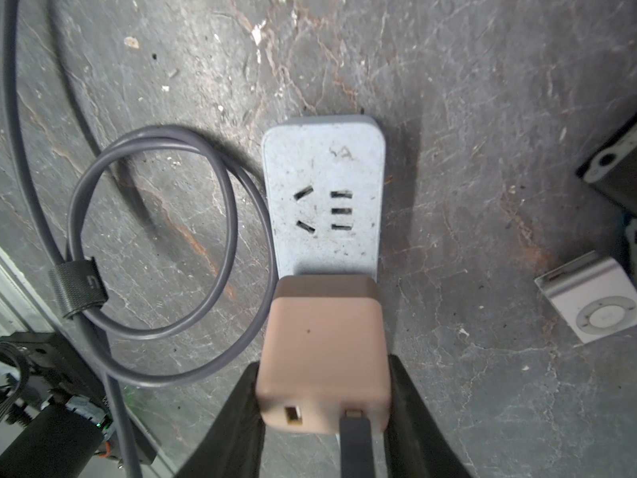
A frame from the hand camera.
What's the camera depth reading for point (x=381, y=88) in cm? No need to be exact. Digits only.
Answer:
10
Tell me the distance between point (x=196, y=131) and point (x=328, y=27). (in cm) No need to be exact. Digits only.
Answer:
7
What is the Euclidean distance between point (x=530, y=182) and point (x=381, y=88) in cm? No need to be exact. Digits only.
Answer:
7
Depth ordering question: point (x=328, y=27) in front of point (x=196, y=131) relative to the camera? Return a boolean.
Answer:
true
